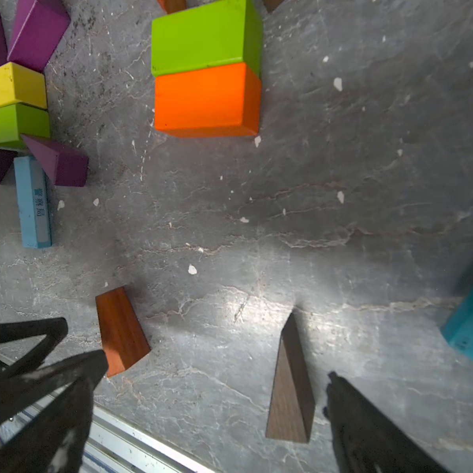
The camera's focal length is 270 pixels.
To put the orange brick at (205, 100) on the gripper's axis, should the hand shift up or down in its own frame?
Go up.
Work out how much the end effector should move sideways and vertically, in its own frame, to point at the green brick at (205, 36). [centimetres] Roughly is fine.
To line the gripper up with the green brick at (205, 36) in its own frame, it should move 1 centimeter left and 11 centimeters up.
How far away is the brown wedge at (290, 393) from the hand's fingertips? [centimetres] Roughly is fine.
7 centimeters from the fingertips.
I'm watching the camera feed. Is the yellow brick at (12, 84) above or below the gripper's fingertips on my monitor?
In the image, the yellow brick at (12, 84) is above the gripper's fingertips.
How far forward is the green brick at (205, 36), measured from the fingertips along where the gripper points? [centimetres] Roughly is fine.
Close to 11 centimeters.
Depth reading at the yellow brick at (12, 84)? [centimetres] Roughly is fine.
Looks like 23 centimeters.
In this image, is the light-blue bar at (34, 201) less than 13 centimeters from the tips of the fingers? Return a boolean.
false
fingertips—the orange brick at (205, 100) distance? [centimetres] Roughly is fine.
Roughly 13 centimeters.
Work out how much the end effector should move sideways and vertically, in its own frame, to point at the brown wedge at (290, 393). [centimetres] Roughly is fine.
The gripper should go 4 centimeters right and 5 centimeters down.
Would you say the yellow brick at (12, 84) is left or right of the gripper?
Left for the yellow brick at (12, 84).
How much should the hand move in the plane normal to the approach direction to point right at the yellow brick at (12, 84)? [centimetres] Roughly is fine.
Shift 18 centimeters left and 10 centimeters up.
